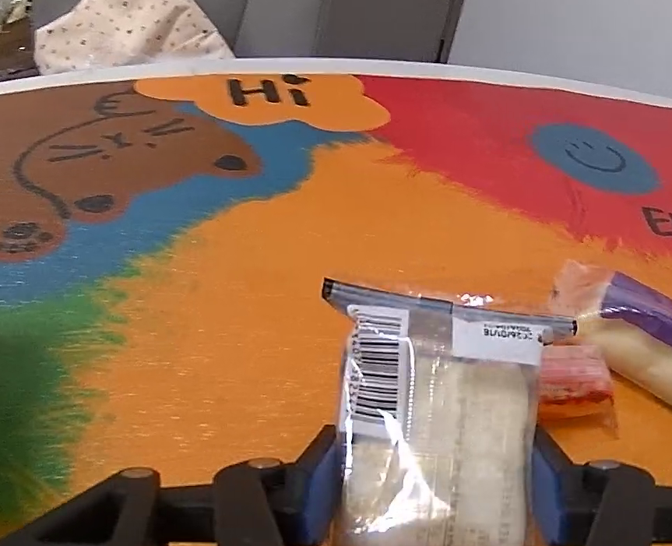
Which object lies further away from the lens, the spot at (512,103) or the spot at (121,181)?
The farther one is the spot at (512,103).

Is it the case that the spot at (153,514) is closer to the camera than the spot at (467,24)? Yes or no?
yes

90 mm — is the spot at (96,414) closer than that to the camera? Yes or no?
no

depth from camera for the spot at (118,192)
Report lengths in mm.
Somewhere near 266 mm.

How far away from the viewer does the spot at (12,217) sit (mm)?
Looks like 245 mm.

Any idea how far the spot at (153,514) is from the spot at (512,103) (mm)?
About 391 mm.

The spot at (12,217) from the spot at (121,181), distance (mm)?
Roughly 59 mm.

